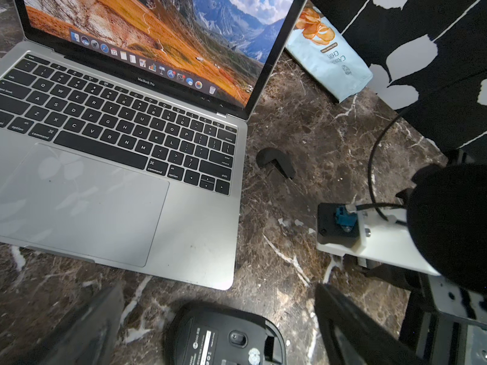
How much lateral travel brings the tool tip in line with the keyboard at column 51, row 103?
A. right 19cm B. left 19cm
-> B
wrist view, how much up or down to line the jaws with the keyboard?
A. down 5cm B. up 5cm
-> B
Tool tip moves 10cm along its heading. Still short of the keyboard afterwards?
A. Yes B. No
-> A
